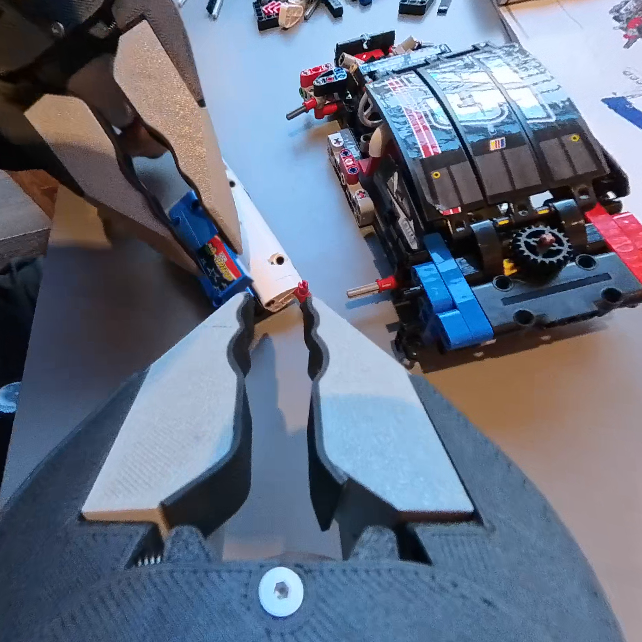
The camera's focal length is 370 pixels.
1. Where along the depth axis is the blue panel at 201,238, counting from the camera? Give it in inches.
Around 7.4 inches.
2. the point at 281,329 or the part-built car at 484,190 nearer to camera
The part-built car at 484,190.
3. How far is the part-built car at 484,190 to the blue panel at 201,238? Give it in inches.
Around 5.1 inches.
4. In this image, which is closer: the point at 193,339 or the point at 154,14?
The point at 193,339.
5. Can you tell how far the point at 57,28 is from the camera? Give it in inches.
Around 5.8 inches.
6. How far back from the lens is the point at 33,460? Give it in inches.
Around 6.7 inches.
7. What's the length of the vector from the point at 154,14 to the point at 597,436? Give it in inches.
Around 10.1 inches.
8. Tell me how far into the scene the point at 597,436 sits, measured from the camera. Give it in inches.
Around 6.7 inches.
